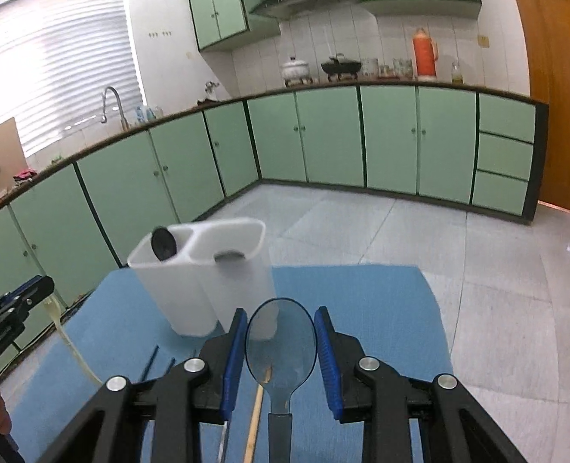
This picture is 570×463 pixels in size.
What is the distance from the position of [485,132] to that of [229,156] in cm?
176.4

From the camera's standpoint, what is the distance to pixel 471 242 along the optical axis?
44.79 inches

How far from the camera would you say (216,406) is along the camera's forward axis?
5.8 cm

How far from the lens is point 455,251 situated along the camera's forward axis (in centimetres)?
111.1

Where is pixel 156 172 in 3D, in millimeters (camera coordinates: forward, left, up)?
(1443, 773, 365)

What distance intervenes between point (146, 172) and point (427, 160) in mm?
1681

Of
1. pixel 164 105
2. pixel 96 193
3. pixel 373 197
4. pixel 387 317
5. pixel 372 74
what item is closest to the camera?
pixel 387 317

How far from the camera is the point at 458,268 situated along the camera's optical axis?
1010 mm

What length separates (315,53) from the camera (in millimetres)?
1903

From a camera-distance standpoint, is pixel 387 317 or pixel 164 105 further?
pixel 164 105

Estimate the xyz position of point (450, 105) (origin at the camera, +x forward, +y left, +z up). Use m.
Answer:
(1.144, -0.921, 0.718)

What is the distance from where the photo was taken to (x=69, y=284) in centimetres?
107.8

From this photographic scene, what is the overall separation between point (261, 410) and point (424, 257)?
1.138m

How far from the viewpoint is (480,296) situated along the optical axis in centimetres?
84.3

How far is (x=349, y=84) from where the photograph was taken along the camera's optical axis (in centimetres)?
143.6

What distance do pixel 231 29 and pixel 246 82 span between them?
75.5 centimetres

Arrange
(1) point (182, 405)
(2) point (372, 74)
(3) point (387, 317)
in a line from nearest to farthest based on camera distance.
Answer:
1. (1) point (182, 405)
2. (3) point (387, 317)
3. (2) point (372, 74)

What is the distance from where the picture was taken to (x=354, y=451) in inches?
6.34

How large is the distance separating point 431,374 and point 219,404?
0.245 m

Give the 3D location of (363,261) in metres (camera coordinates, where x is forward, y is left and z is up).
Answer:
(1.174, -0.362, -0.137)

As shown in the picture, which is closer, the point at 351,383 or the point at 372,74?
the point at 351,383

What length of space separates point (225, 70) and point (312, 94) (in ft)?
4.265

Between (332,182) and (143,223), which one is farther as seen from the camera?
(332,182)
